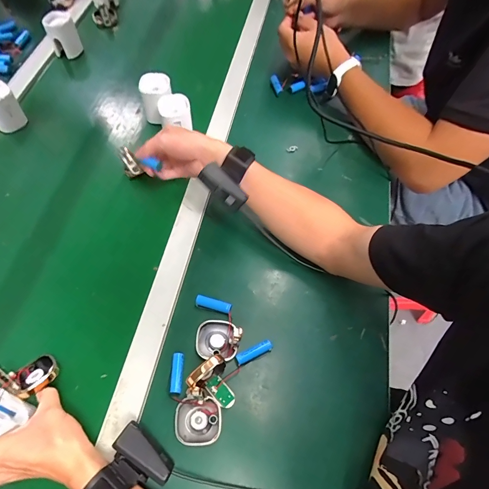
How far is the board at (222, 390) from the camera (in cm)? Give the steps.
Edges: (209, 380), (232, 406)
Actual size: about 4.3 cm
Size in pixels = sqrt((232 - 209)^2 + (406 - 380)^2) = 35 px
Focal length: about 320 px
Depth = focal length * actual size / size in pixels = 320 * 4.3 / 35 = 39.3 cm
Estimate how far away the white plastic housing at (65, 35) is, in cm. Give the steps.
Edges: (52, 10), (75, 58)
Actual size: about 12.0 cm
Size in pixels = sqrt((75 - 52)^2 + (58 - 10)^2) = 53 px
Depth = focal length * actual size / size in pixels = 320 * 12.0 / 53 = 72.5 cm
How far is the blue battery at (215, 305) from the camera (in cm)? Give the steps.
Edges: (195, 300), (231, 310)
Actual size: about 5.3 cm
Size in pixels = sqrt((231 - 195)^2 + (310 - 300)^2) = 37 px
Depth = focal length * actual size / size in pixels = 320 * 5.3 / 37 = 45.8 cm
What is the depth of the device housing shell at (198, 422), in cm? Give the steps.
Edges: (198, 398), (198, 446)
Actual size: about 5.7 cm
Size in pixels = 446 - 398 = 48 px
Depth = focal length * actual size / size in pixels = 320 * 5.7 / 48 = 38.0 cm
